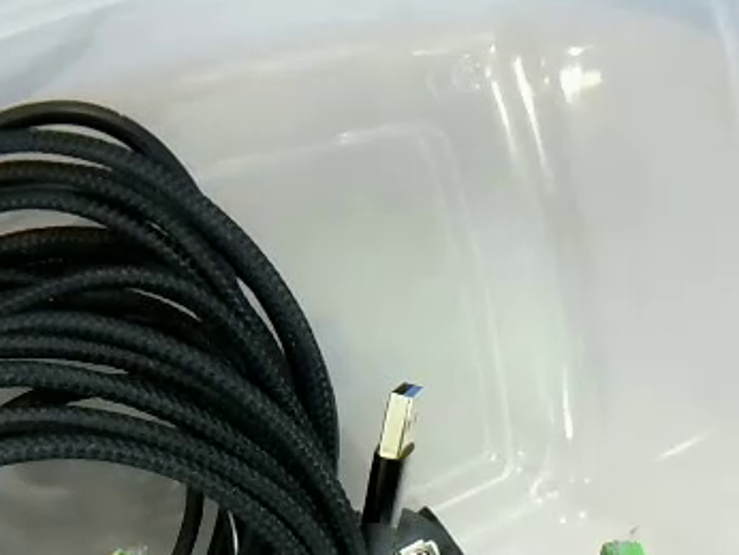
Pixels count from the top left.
How far away from the viewer does the point at [69, 101] sit, in inches?
6.8
Work out which of the point at [225, 129] and the point at [458, 355] is closer to the camera.
point at [225, 129]
Compute the depth of the point at [622, 287] in camera coordinates. Give it in inches.
8.4
dist the point at [69, 101] to the point at [458, 355], in inches?
5.2
If I'm looking through this camera, how far away is the point at [391, 180], in inches?
8.5
How far off is the point at [391, 180] from the point at [541, 261], in inches?
2.1
